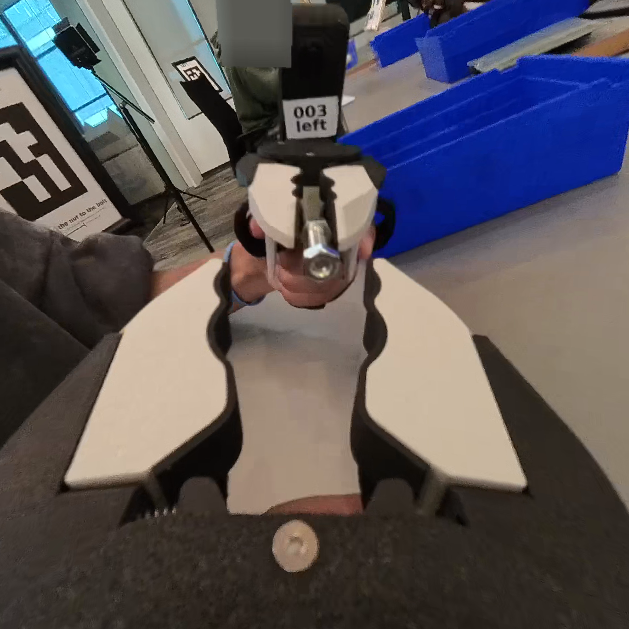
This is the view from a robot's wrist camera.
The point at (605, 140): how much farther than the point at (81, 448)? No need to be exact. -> Approximately 0.29 m
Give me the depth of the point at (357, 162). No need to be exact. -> Approximately 0.24 m
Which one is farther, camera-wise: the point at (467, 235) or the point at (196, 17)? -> The point at (196, 17)
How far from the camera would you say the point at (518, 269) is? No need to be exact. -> Approximately 0.34 m
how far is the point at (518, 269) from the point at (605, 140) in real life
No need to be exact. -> Approximately 0.16 m
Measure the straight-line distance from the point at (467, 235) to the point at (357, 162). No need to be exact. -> Approximately 0.22 m
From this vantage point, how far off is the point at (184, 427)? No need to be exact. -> Approximately 0.07 m
